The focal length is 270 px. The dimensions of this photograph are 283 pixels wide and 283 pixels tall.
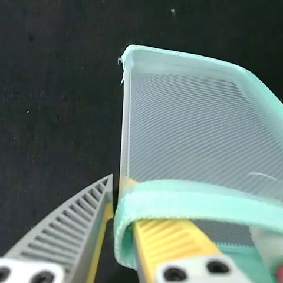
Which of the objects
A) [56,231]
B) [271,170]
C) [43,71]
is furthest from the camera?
[43,71]

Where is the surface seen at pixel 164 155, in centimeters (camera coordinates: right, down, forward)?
(1.7, 1.0, 19.4)

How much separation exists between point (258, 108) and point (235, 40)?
0.091 m

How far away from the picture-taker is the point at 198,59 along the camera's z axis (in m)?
0.245

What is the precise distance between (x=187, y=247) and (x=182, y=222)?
1.1 cm

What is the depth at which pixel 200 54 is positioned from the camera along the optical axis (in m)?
0.276

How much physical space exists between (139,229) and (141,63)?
7.20 inches

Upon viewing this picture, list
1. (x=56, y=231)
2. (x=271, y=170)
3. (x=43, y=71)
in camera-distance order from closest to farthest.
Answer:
(x=56, y=231), (x=271, y=170), (x=43, y=71)

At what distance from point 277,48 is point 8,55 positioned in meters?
0.280

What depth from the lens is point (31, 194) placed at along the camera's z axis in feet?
0.932

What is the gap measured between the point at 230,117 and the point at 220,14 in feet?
0.408

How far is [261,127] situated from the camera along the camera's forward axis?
0.217m

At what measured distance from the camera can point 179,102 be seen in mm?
227

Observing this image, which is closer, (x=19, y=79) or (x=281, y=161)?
(x=281, y=161)

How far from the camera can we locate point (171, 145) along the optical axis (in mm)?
200

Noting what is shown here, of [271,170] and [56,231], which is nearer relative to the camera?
[56,231]

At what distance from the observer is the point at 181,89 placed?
0.775 feet

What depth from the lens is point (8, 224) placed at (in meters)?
0.286

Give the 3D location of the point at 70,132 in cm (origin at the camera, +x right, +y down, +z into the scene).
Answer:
(-7.5, -1.0, 28.1)

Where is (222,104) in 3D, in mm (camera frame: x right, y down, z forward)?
(70, -32, 230)

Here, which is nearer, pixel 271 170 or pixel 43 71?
pixel 271 170

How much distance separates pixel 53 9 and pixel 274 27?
0.230 meters

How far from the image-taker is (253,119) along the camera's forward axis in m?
0.222
